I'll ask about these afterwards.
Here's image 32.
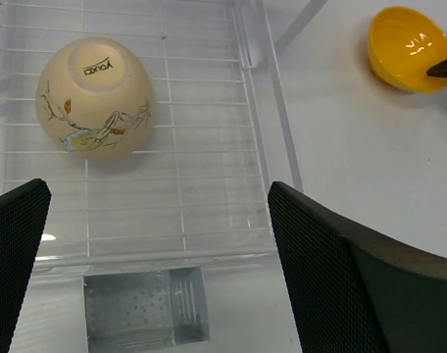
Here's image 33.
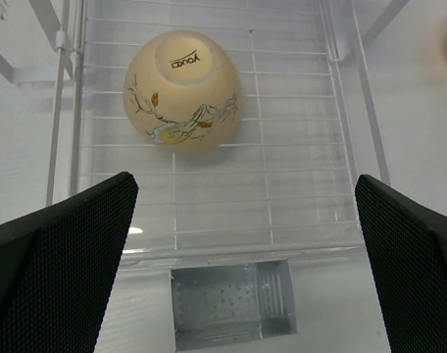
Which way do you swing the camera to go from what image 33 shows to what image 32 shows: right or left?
right
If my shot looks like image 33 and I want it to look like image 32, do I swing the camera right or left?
right
